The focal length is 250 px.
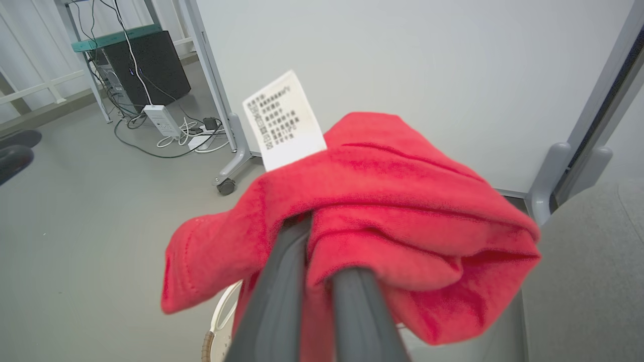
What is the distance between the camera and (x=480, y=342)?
47.0 cm

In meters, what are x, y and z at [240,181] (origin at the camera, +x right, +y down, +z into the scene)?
(-0.316, 0.010, 0.966)

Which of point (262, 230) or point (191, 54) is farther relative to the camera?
point (191, 54)

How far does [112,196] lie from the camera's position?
3.214 ft

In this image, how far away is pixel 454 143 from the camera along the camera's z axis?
654mm

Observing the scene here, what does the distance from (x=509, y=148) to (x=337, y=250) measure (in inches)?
28.60

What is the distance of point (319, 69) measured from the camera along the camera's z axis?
0.673 metres

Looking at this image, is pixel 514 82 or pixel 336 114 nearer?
pixel 514 82

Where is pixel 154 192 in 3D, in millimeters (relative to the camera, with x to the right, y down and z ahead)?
(-664, 52, 969)

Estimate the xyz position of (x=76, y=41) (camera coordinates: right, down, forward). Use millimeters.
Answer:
(-1452, -820, 1362)

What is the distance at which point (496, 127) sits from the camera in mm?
590

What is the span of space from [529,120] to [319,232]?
0.701 m

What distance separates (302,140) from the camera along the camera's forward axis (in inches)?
3.41

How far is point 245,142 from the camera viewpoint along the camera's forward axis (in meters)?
0.967

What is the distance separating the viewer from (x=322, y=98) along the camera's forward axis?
0.725 meters

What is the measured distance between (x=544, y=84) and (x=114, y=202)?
1402 millimetres

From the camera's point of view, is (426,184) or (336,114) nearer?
(426,184)

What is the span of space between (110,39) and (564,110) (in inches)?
81.79

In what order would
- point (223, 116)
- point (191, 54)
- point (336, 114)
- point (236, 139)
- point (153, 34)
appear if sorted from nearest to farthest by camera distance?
point (336, 114), point (236, 139), point (223, 116), point (153, 34), point (191, 54)

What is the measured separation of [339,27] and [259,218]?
638mm

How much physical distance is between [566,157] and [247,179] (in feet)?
3.183

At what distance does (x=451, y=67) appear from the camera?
55.0 centimetres

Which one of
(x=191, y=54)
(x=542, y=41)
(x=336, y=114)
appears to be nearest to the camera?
(x=542, y=41)
